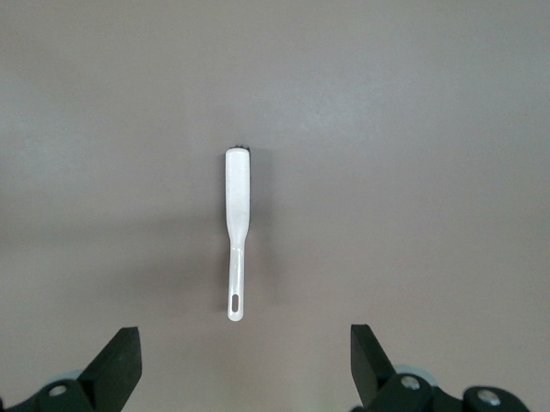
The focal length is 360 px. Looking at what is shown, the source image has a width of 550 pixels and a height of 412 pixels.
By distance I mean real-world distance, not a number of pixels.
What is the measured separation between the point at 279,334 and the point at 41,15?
0.676 m

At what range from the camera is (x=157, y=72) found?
22.85 inches

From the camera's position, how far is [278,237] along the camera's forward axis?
0.627 metres

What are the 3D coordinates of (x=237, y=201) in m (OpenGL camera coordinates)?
(-0.061, 0.007, -0.573)

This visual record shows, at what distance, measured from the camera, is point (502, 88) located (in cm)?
59.1

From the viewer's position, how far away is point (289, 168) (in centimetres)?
60.8

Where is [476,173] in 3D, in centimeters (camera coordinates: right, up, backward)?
(34.6, 5.6, -61.3)

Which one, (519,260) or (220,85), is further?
(519,260)

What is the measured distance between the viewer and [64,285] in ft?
2.089

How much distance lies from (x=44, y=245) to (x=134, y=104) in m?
0.300

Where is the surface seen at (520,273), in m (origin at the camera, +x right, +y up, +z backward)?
(0.441, -0.122, -0.642)

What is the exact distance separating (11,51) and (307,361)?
74.3cm

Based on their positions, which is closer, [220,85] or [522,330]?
[220,85]

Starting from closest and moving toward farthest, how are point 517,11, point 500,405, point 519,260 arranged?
point 500,405 < point 517,11 < point 519,260

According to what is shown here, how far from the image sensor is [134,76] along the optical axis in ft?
1.908

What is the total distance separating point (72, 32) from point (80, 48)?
2.7 centimetres

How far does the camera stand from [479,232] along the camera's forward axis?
629 mm

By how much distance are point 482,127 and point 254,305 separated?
1.640 feet

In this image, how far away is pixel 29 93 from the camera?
0.584m

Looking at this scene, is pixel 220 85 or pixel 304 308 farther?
pixel 304 308

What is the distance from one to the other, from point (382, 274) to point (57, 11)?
70.4 cm

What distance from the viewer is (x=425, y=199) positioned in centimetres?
61.9

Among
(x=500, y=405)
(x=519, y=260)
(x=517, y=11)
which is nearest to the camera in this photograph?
(x=500, y=405)
